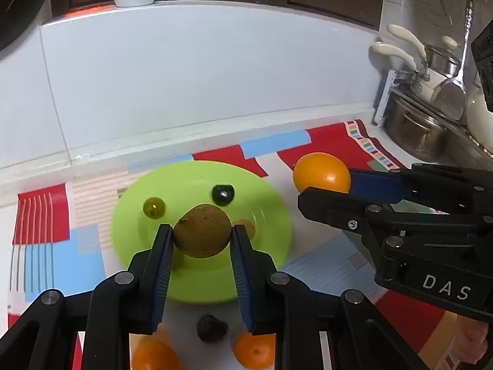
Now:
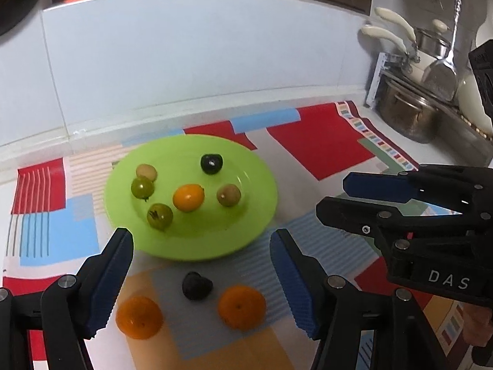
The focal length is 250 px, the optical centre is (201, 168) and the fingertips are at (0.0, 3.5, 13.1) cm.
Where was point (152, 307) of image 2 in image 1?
[167, 351]
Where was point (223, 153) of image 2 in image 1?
[235, 184]
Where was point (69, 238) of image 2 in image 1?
[74, 272]
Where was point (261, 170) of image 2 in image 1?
[273, 199]
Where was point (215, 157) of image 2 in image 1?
[227, 188]
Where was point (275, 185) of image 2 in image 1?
[288, 216]
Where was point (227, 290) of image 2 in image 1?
[244, 334]
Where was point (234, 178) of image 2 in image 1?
[246, 210]
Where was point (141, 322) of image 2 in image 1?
[157, 367]
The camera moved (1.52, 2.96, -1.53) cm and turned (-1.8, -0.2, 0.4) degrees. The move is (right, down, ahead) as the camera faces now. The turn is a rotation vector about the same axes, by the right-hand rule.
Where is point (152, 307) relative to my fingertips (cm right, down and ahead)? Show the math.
Same point in image 1: (167, 351)
Lens distortion: too large to triangulate
Depth ≈ 18.0 cm
Right of the camera ≈ -4.0 cm
Down from the camera ≈ 11.4 cm
From the fingertips = (right, down, depth) - fingertips = (-4.0, 11.4, 18.0) - (0.0, 3.5, 13.1) = (-4.0, 7.9, 4.9) cm
Between the fingers? no
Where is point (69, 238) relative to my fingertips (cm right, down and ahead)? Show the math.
Same point in image 1: (74, 272)
Lens distortion: too large to triangulate
Depth ≈ 25.9 cm
Right of the camera ≈ -15.7 cm
Down from the camera ≈ 8.3 cm
From the fingertips = (right, down, depth) - fingertips = (-15.7, 8.3, 25.9) - (0.0, 3.5, 13.1) = (-15.7, 4.8, 12.8) cm
Between the fingers? no
